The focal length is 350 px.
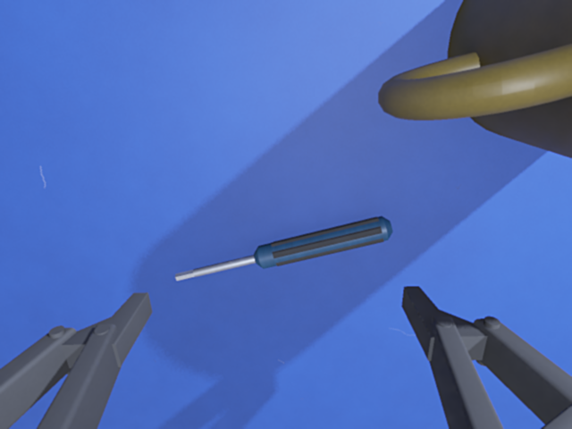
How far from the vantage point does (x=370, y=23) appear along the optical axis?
13.5 cm

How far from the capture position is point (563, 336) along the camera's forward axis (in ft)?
0.605

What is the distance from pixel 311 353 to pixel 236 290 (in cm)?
5.8

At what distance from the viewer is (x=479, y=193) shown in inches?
6.22

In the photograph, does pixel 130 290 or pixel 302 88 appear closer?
pixel 302 88

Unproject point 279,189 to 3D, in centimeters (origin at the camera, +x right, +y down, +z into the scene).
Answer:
(-0.3, -1.1, 16.2)

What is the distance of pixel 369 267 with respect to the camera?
0.175m

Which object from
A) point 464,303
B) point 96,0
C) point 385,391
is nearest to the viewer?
point 96,0

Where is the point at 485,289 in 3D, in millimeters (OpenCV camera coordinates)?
(101, 38, 176)

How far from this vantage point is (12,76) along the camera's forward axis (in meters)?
0.150

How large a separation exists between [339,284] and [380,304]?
2.5 cm

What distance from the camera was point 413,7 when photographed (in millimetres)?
132

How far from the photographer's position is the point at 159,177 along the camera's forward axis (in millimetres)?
163

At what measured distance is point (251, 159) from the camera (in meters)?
0.158

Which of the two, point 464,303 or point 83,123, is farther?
point 464,303

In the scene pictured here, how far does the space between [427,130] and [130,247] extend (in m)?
0.152
